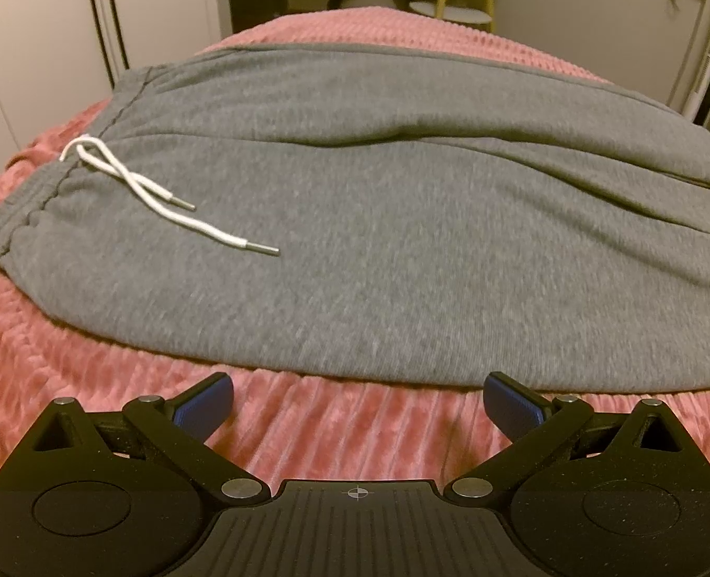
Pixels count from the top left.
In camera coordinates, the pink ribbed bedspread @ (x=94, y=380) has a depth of 6.7 inches.
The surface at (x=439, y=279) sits 8.1 inches from the camera.
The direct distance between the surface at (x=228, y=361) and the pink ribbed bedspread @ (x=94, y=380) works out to 3.2 inches.
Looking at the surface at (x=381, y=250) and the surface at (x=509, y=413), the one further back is the surface at (x=381, y=250).
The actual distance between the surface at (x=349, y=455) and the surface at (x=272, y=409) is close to 1.6 inches.
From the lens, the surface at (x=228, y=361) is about 7.1 inches away.
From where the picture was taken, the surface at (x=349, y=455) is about 6.2 inches away.
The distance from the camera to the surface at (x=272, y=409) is 6.6 inches.
